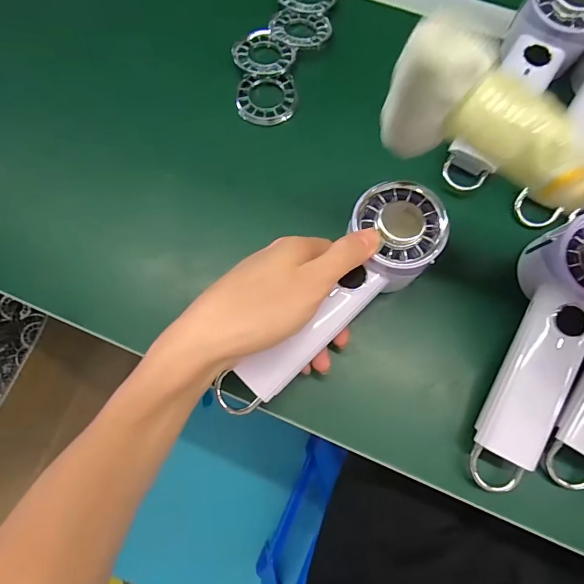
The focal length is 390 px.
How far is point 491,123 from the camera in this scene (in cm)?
18.3

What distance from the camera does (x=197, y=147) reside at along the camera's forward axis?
0.80m

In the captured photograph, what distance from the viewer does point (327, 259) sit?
230 mm

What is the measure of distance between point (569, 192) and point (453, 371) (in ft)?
0.49

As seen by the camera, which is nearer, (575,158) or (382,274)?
(382,274)

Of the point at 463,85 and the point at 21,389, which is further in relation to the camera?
the point at 21,389

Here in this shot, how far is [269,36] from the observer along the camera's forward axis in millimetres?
369

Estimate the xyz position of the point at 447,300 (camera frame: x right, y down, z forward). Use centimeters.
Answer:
(12.1, 0.6, 30.8)

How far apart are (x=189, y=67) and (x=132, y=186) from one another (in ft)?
0.84

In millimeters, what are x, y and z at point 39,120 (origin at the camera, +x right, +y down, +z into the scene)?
(-414, -281, 647)

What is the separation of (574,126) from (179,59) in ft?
2.28

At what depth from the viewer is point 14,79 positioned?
0.62 meters

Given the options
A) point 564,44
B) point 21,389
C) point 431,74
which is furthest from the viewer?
point 21,389

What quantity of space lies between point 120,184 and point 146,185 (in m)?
0.05

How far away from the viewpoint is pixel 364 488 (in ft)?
1.26

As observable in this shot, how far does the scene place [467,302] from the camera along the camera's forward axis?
0.998 feet

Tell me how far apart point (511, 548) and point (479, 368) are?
0.591 feet

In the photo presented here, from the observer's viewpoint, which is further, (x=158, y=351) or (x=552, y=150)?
(x=158, y=351)

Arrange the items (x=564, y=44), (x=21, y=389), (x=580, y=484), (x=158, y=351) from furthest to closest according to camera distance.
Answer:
1. (x=21, y=389)
2. (x=564, y=44)
3. (x=580, y=484)
4. (x=158, y=351)

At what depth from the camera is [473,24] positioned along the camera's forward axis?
1.222 ft

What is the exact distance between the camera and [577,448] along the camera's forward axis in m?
0.26

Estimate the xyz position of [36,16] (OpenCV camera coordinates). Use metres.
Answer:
(-0.411, -0.442, 0.635)

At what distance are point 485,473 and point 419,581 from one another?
0.16m
